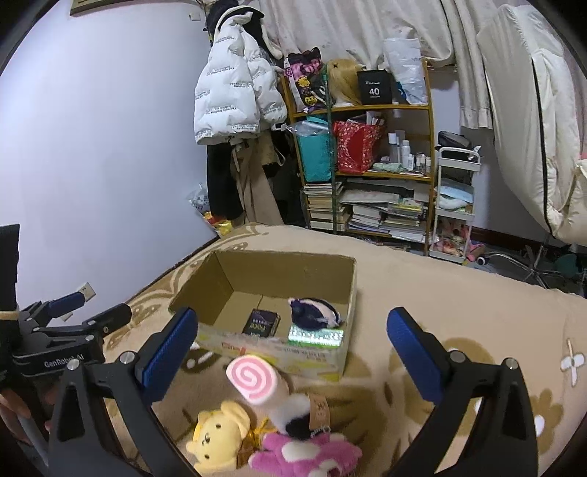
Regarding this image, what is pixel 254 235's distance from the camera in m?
0.689

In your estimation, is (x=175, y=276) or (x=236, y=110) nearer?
(x=175, y=276)

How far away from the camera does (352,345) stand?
1.030 feet

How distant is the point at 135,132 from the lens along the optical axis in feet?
3.058

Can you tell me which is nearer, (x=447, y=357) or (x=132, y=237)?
(x=447, y=357)

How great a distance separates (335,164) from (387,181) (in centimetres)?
27.4

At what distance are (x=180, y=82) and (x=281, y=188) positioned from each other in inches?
38.91

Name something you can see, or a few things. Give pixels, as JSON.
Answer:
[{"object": "pink plush", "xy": [305, 455]}]

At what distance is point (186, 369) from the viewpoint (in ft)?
1.030

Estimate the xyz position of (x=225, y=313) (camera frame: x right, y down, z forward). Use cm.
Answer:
(-12.6, 13.1, 40.2)

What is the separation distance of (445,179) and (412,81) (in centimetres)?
50.1

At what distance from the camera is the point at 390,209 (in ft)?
3.451

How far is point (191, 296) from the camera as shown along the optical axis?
1.092 ft

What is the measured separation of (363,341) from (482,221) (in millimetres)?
1242

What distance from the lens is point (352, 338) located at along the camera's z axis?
325 millimetres

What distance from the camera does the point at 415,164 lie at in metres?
0.929

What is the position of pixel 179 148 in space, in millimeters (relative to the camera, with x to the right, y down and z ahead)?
(-682, -577, 1169)

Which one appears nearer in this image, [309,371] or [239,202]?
[309,371]
